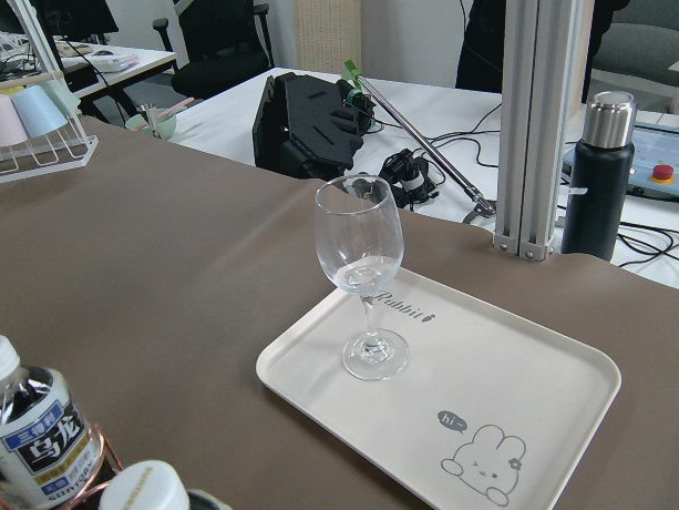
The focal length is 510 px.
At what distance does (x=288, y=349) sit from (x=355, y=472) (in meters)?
0.164

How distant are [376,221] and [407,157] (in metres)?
0.472

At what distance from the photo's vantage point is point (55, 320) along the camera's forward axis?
25.94 inches

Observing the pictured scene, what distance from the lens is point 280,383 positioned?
52.5 cm

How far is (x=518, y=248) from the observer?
626mm

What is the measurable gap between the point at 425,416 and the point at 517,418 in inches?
3.20

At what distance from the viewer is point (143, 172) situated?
987 mm

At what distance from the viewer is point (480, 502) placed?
0.402 m

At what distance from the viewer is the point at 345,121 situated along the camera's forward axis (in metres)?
1.012

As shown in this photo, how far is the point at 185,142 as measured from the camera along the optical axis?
1342 millimetres

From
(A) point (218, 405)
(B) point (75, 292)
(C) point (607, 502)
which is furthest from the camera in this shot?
(B) point (75, 292)

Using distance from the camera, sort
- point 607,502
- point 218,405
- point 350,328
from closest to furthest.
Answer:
1. point 607,502
2. point 218,405
3. point 350,328

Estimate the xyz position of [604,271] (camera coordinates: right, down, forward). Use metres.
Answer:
(0.304, 0.018, 0.586)

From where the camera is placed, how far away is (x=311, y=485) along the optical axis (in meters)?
0.435

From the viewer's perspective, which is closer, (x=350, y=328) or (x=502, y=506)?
(x=502, y=506)

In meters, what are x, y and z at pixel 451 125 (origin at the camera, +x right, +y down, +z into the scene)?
(0.265, -0.306, 1.213)

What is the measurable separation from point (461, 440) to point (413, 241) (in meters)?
0.301

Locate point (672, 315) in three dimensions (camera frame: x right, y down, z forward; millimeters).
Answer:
(343, 62, 524)

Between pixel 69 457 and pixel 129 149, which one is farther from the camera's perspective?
pixel 129 149

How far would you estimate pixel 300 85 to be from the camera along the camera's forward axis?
1.025 m

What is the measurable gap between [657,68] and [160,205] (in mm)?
1915

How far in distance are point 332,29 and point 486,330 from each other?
2.495m

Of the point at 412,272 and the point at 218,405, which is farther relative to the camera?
the point at 412,272
